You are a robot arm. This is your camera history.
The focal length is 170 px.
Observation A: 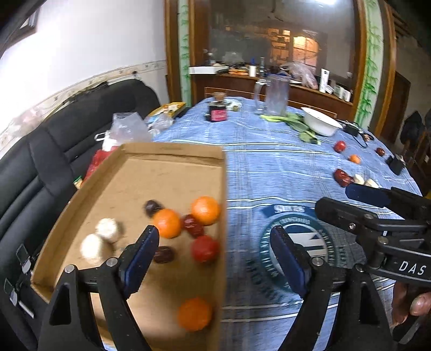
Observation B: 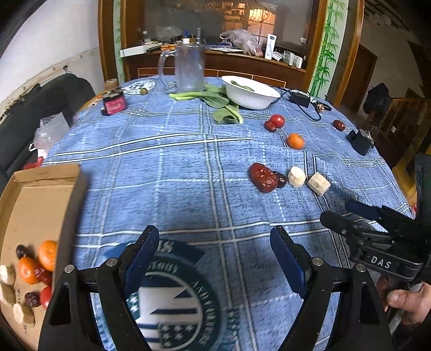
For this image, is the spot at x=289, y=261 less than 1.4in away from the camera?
nope
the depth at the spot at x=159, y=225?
I'd estimate 6.7in.
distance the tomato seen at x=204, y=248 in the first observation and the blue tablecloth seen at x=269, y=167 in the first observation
Close to 8.5in.
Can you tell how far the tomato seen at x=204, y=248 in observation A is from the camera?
6.2in from the camera.
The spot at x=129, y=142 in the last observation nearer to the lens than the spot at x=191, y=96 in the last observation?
yep
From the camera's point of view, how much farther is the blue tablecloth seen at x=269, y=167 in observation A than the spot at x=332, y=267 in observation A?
9.8in, approximately.
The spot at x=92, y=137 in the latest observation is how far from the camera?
Close to 9.3in.
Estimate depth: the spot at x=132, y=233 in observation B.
About 6.3in.
